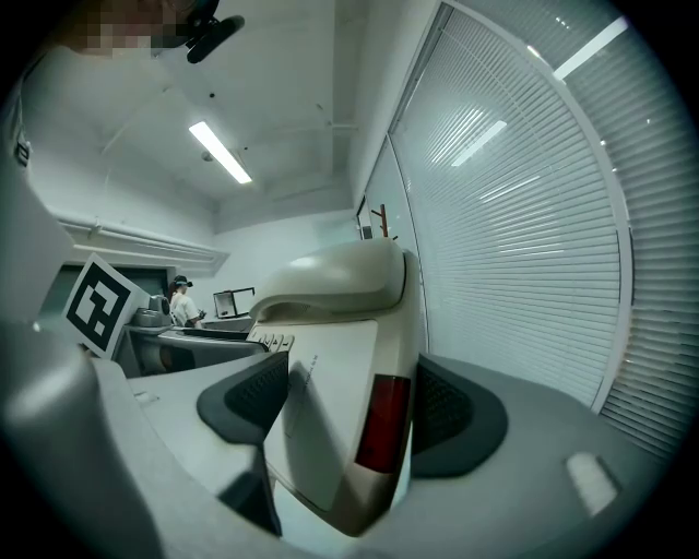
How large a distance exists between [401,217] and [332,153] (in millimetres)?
2167

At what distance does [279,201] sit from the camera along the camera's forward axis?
3135mm

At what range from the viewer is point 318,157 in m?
2.70

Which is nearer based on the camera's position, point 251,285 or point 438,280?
point 438,280

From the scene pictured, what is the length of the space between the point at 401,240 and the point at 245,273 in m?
3.09

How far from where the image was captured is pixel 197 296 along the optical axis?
2.58 metres

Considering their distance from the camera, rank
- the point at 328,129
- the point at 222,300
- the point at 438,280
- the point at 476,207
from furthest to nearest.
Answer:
the point at 222,300 → the point at 328,129 → the point at 438,280 → the point at 476,207

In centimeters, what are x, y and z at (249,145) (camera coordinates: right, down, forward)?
(-154.2, -198.3, 193.6)

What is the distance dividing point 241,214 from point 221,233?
63.4cm

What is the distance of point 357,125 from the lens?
180.2 centimetres

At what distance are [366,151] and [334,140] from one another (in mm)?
1013

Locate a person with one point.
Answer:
(182, 301)

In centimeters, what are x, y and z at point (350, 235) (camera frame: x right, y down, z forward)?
(2.7, -75.5, 322.2)

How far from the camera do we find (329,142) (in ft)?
7.35

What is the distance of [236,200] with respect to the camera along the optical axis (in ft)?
10.06

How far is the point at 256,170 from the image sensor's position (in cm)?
260.2

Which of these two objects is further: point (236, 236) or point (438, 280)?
point (236, 236)

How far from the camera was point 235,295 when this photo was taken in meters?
2.58
